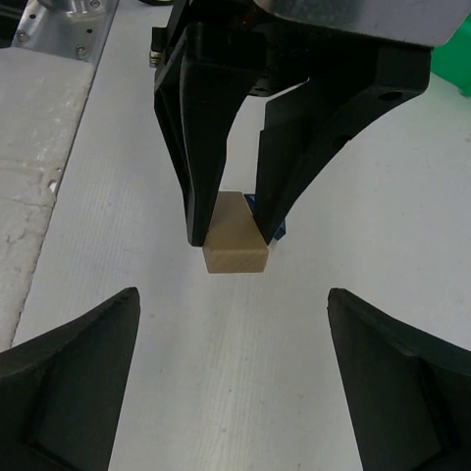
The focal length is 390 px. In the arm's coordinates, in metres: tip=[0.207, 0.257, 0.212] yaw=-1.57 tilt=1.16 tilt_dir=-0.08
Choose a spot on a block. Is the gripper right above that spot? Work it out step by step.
Block: at (235, 247)
Going straight down, the gripper lands at: (193, 324)
Offset right in the image ≈ 0.005 m
Offset up in the image ≈ 0.027 m
Image right, in the arm's axes = (cos(yaw), sin(yaw)) = (cos(-1.57), sin(-1.57)) = (0.001, -1.000)
Image up, in the arm's axes = (-sin(yaw), cos(yaw)) = (1.000, 0.001)
Move = offset right × image right + offset up × image up = 0.005 × (0.001, -1.000) + 0.027 × (1.000, 0.001) = (0.027, -0.005) m
Target = tip + move = (0.207, 0.257) + (0.027, -0.005) = (0.234, 0.252) m
Distance to move = √(0.027² + (-0.005)²) = 0.027 m
Lined up (within 0.02 m)? 0.027 ≥ 0.02, so no
